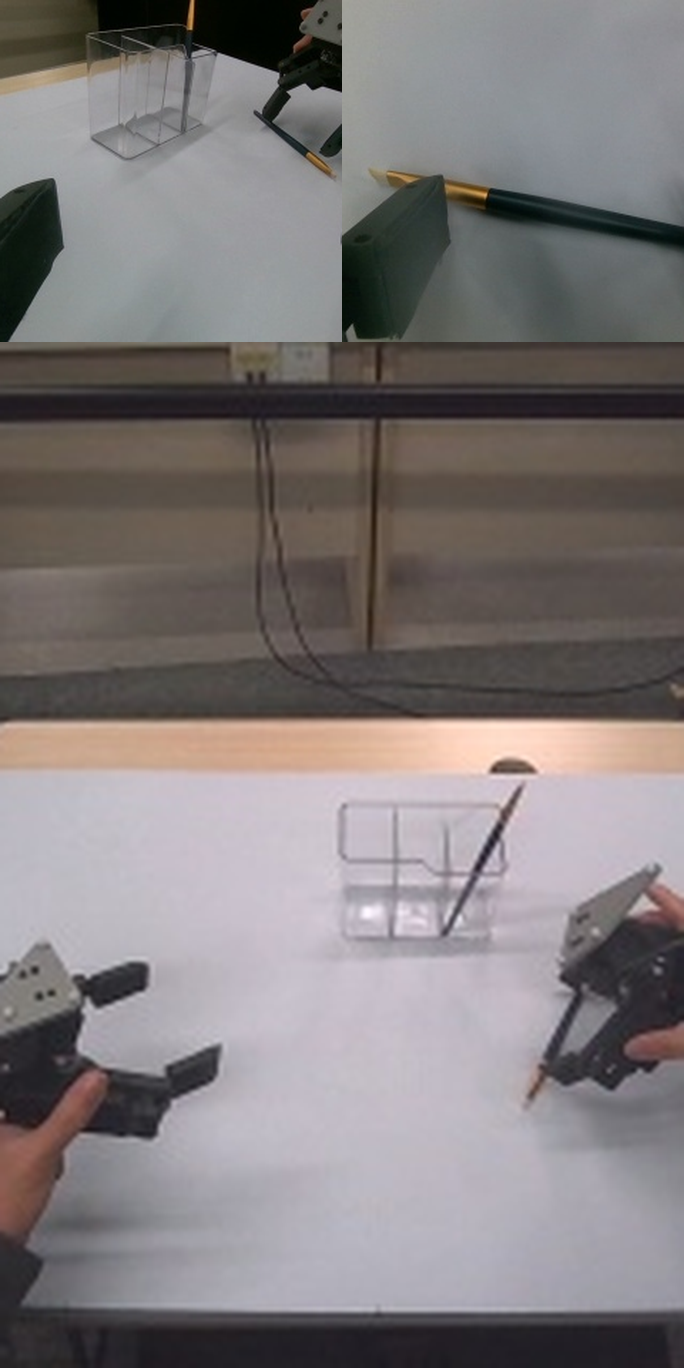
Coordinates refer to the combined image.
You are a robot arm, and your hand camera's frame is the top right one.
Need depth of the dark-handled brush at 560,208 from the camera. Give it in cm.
Roughly 10.3 cm.
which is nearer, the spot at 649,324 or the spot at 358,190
The spot at 649,324 is nearer the lens.
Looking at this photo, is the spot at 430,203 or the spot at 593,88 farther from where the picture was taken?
Looks like the spot at 593,88.
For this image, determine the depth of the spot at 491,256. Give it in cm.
It's 10.8 cm away.
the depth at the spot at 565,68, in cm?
Its depth is about 11.8 cm.
